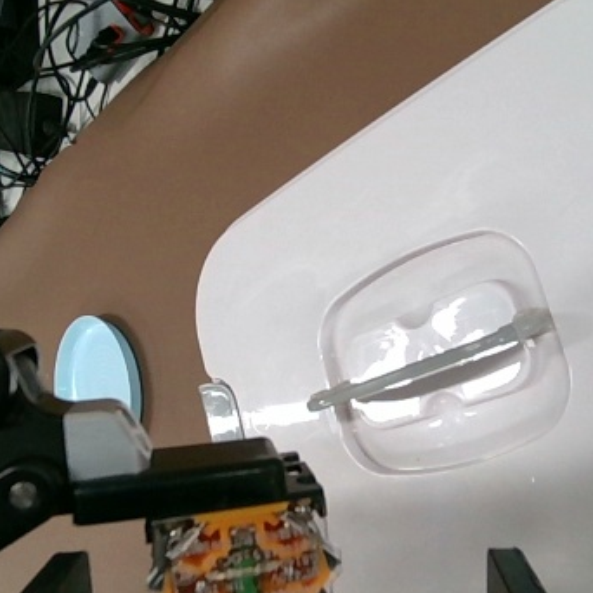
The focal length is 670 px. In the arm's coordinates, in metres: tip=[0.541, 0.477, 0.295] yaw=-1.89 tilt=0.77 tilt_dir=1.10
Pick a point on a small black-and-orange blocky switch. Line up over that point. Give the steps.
Small black-and-orange blocky switch: at (245, 566)
Going straight down, the gripper lands at: (552, 462)
Offset right in the image ≈ 0.023 m (measured in the arm's xy plane; from this camera angle, the point appears left of the landing spot)
Offset up in the image ≈ 0.014 m (measured in the arm's xy plane; from this camera angle, the point appears below the landing spot)
Image right, in the arm's axes = (cos(yaw), sin(yaw)) = (cos(-1.89), sin(-1.89)) = (-0.314, -0.949)
Image up, in the arm's axes = (-sin(yaw), cos(yaw)) = (0.949, -0.314)
Move = offset right × image right + offset up × image up = 0.023 × (-0.314, -0.949) + 0.014 × (0.949, -0.314) = (0.006, -0.026) m
New position = tip + move = (0.541, 0.477) + (0.006, -0.026) = (0.547, 0.451) m
Distance to move = √(0.006² + (-0.026)²) = 0.027 m
Lined up before the move (within 0.02 m)? 0.027 ≥ 0.02, so no
